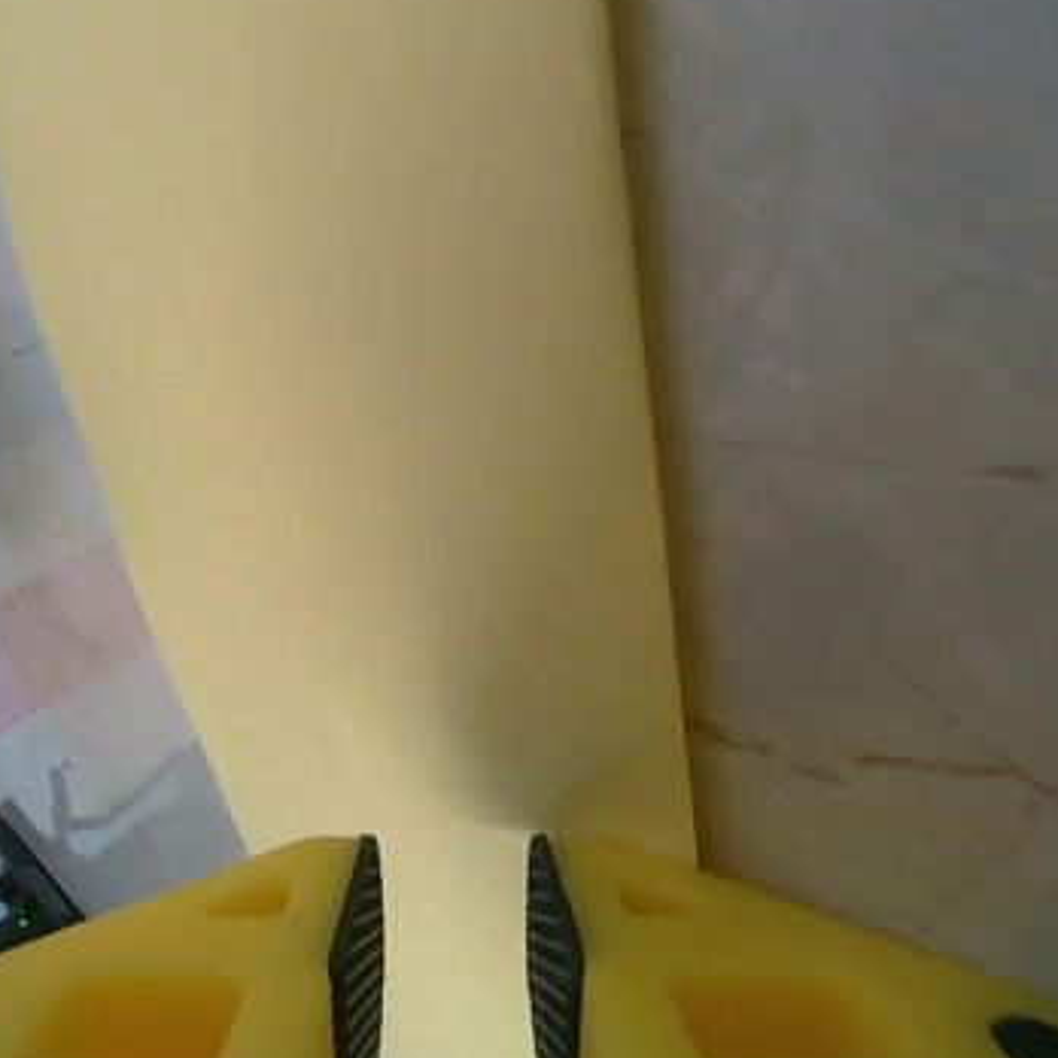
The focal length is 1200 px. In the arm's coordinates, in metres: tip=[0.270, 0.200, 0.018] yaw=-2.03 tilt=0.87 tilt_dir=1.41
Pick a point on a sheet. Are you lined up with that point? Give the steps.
Sheet: pixel (332, 259)
Spot straight below the gripper: (550, 816)
Offset right in the picture ≈ -0.023 m
Offset up in the picture ≈ 0.042 m
Picture right, in the arm's axes = (cos(yaw), sin(yaw)) = (cos(-2.03), sin(-2.03)) = (-0.443, -0.896)
Picture up, in the arm's axes = (-sin(yaw), cos(yaw)) = (0.896, -0.443)
Move = offset right * picture right + offset up * picture up = -0.023 * (-0.443, -0.896) + 0.042 * (0.896, -0.443) = (0.048, 0.002) m
Goal = tip + move = (0.270, 0.200) + (0.048, 0.002) = (0.318, 0.202) m
Length of the move = sqrt(0.048^2 + 0.002^2) = 0.048 m
Lined up (within 0.02 m)? 0.048 >= 0.02, so no
